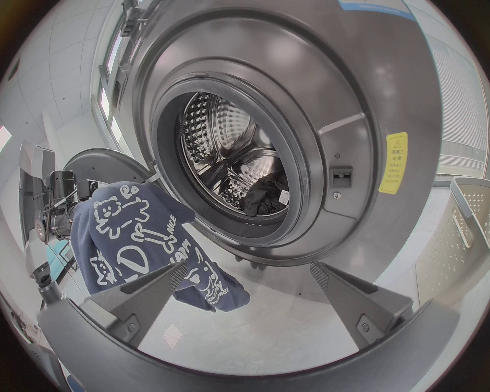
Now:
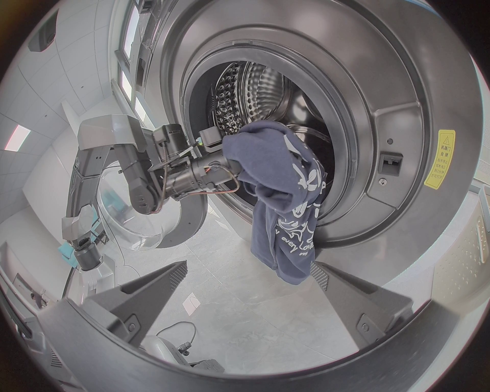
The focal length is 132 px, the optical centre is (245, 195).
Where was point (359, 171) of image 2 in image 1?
[312, 188]
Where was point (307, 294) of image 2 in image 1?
[288, 313]
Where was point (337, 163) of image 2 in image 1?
[290, 183]
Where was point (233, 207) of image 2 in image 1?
[206, 233]
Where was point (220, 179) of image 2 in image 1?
moved
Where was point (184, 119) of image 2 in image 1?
[153, 143]
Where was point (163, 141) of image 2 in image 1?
moved
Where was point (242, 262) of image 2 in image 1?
hidden
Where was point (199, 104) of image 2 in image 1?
[167, 130]
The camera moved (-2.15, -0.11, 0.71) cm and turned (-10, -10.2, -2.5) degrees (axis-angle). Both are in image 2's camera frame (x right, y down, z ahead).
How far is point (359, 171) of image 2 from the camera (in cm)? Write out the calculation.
Same point in image 1: (312, 188)
Lens distortion: too large to triangulate
Depth ~ 10.6 cm
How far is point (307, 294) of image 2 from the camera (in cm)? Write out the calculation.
Same point in image 1: (288, 313)
Lens distortion: too large to triangulate
Depth ~ 36.5 cm
